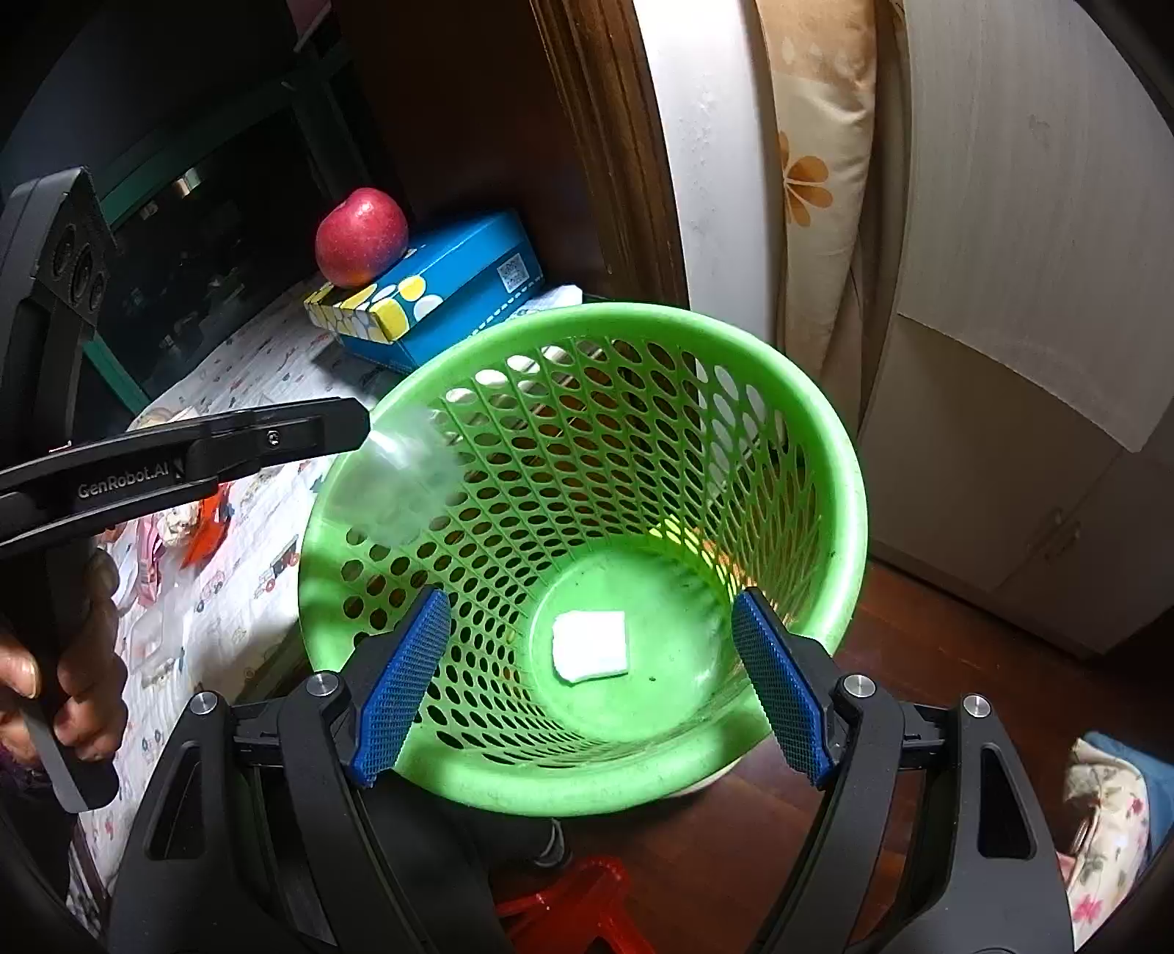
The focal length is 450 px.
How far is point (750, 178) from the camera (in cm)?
46.3
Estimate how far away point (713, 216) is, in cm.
43.5
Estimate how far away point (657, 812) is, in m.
0.576
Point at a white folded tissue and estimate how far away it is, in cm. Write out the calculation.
Position in the image: (590, 647)
Edge pixels: (551, 647), (626, 644)
Apparent size = √((626 - 551)² + (647 - 644)²) = 75 px
True size ≈ 6.5 cm
Distance from the camera = focal length · true size / apparent size = 450 · 6.5 / 75 = 39.0 cm
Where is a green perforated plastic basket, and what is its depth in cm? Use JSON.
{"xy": [829, 412], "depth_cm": 18.0}
